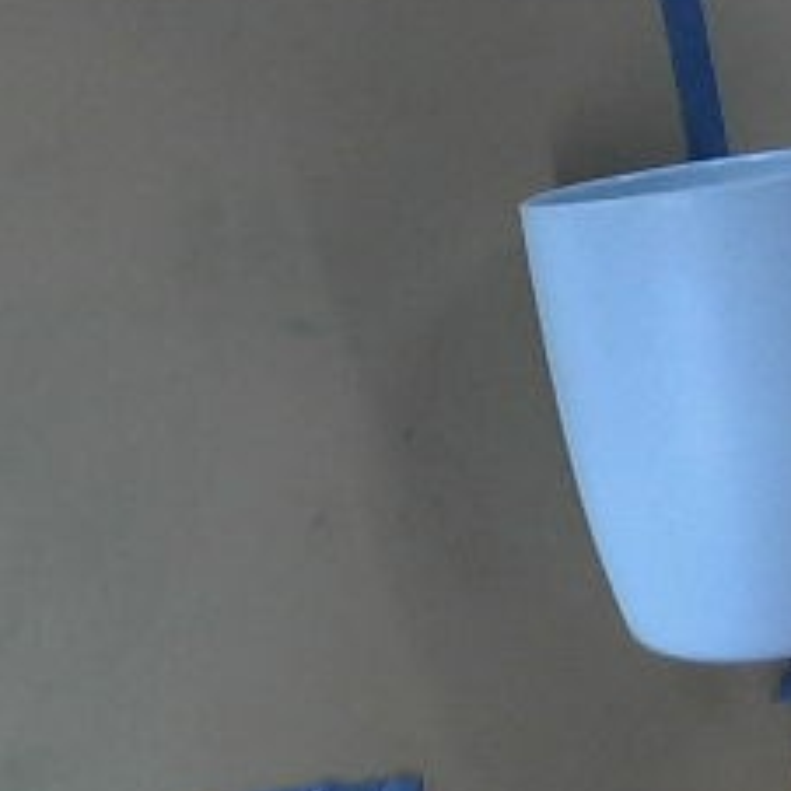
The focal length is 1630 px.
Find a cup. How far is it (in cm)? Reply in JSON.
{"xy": [715, 288], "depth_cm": 33.3}
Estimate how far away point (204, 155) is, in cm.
39.5
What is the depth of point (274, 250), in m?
0.40
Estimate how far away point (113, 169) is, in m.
0.39
